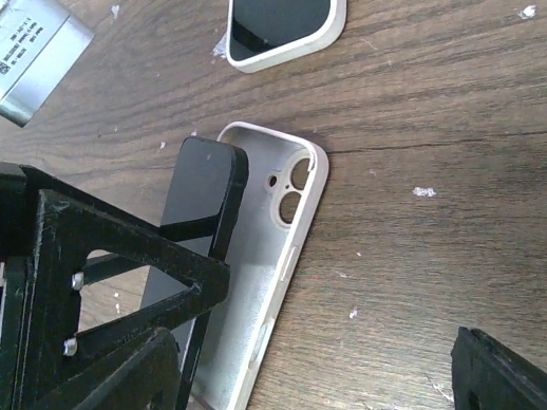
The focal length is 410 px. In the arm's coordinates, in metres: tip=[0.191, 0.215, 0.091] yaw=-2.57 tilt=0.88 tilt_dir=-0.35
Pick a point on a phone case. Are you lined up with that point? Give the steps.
Phone case: at (264, 248)
Spot straight below the gripper: (437, 333)
Error right in the image ≈ -0.088 m
Error up in the image ≈ 0.039 m
Image right, in the arm's axes = (cos(yaw), sin(yaw)) = (cos(-2.57), sin(-2.57)) = (-0.841, -0.541)
Image up, in the arm's axes = (-sin(yaw), cos(yaw)) = (0.541, -0.841)
Move = error right × image right + error up × image up = -0.088 × (-0.841, -0.541) + 0.039 × (0.541, -0.841) = (0.095, 0.015) m
Goal = tip + move = (0.191, 0.215) + (0.095, 0.015) = (0.286, 0.230) m
Length of the move = √(0.095² + 0.015²) = 0.096 m
Lined up (within 0.02 m)? 0.096 ≥ 0.02, so no
